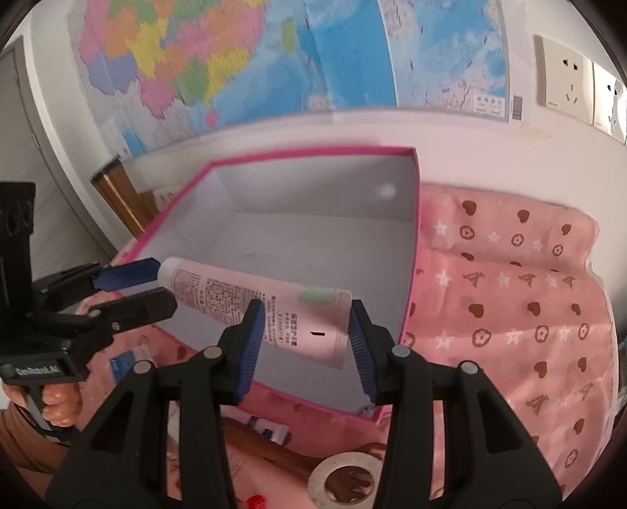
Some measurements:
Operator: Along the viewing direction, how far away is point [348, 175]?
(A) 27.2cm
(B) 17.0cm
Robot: A
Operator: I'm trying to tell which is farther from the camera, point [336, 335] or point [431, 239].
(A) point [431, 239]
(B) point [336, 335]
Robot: A
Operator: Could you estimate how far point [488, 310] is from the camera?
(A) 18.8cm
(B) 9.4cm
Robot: A
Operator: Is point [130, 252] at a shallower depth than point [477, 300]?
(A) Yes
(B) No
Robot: B
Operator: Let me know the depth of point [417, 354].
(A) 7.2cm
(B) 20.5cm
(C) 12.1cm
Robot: A
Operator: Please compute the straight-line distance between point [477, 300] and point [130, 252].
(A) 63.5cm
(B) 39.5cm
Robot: B
